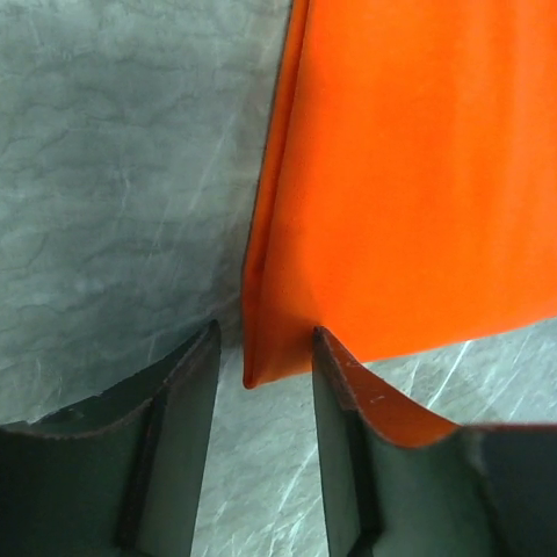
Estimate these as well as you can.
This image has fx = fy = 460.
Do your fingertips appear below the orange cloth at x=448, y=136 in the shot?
Yes.
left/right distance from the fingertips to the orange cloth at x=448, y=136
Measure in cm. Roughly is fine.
6 centimetres to the right, more or less.
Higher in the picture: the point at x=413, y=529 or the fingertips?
In the picture, the fingertips appear higher than the point at x=413, y=529.
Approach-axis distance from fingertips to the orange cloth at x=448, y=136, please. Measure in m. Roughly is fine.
Approx. 0.06 metres.
